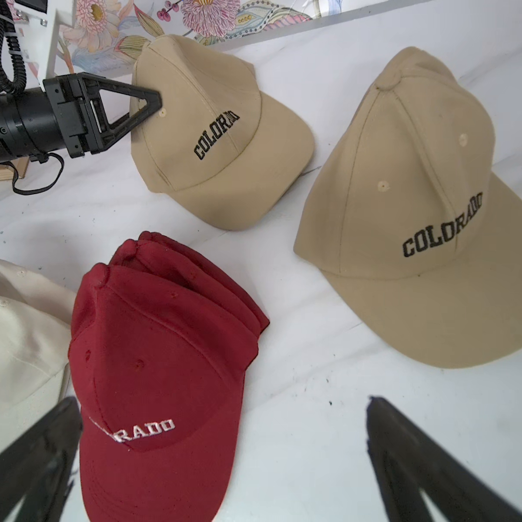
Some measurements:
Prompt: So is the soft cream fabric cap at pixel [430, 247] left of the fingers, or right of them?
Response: right

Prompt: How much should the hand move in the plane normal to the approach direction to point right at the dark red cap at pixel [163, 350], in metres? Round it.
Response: left by 0.04 metres; down by 0.07 metres

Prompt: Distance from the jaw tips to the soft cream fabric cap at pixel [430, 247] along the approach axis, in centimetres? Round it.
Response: 16 centimetres

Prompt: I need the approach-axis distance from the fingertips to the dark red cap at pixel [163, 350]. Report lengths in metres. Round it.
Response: 0.10 metres

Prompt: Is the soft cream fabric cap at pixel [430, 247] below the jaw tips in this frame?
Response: no

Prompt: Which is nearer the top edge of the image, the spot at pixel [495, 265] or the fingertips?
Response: the spot at pixel [495, 265]

